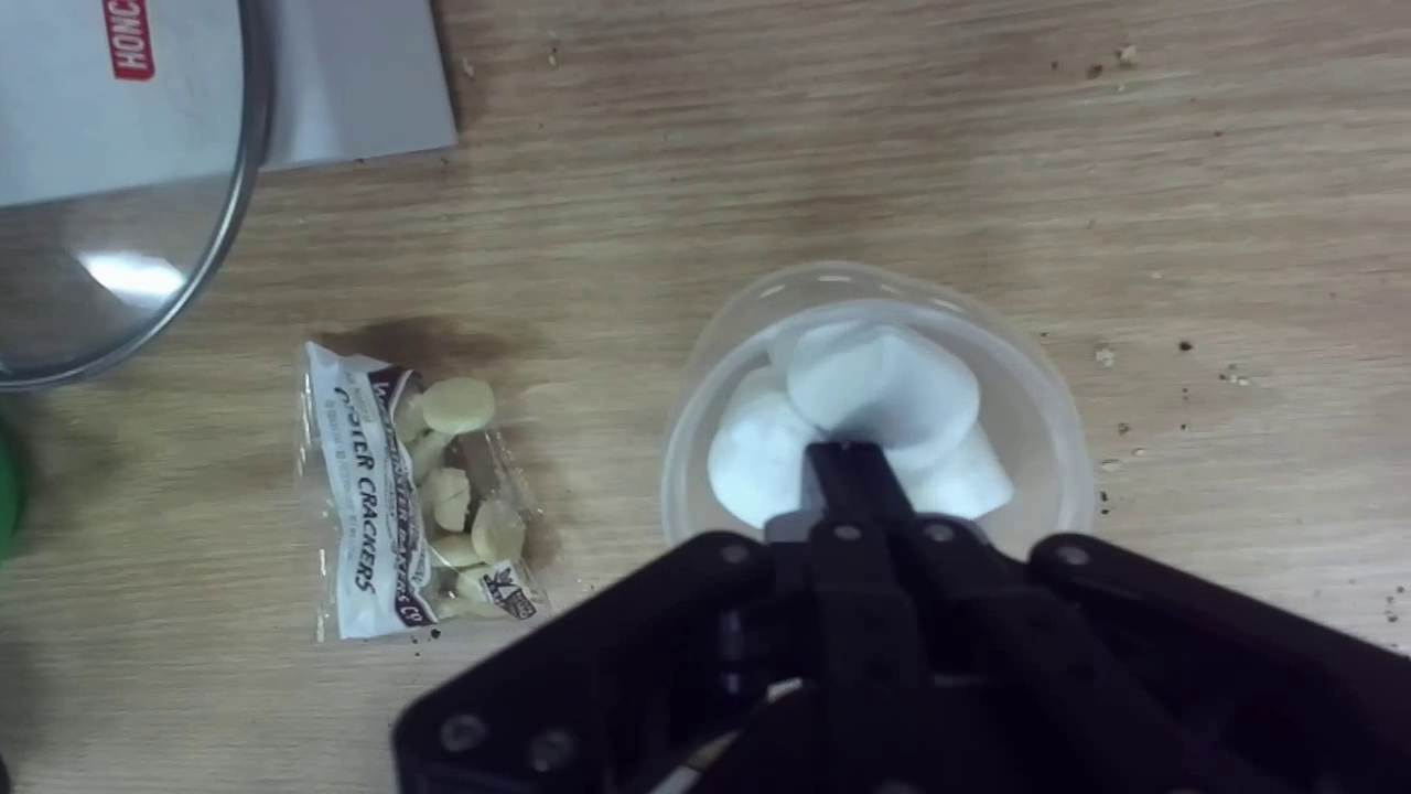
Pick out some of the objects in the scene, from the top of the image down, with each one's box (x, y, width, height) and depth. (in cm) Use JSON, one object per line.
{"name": "white paper", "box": [0, 0, 243, 206], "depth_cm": 17.1}
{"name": "white marshmallow", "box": [767, 321, 105, 51], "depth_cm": 17.0}
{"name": "white marshmallow", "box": [786, 323, 194, 136], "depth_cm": 16.3}
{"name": "white marshmallow", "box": [707, 367, 116, 162], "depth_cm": 17.6}
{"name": "white marshmallow", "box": [884, 423, 130, 98], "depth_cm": 17.4}

